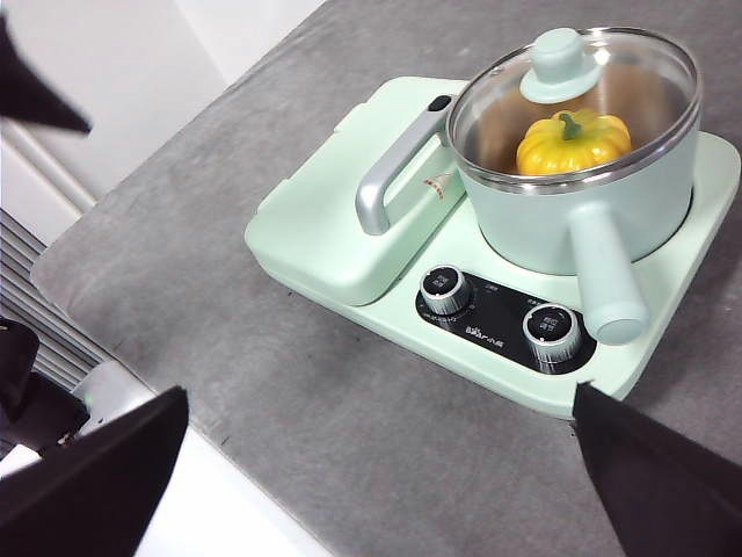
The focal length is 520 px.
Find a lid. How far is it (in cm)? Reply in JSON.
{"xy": [617, 89], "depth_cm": 37.2}
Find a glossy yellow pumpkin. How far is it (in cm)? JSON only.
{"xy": [570, 142], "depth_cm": 37.2}
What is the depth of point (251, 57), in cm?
139.6
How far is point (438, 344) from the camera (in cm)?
36.8
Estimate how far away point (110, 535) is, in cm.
9.4
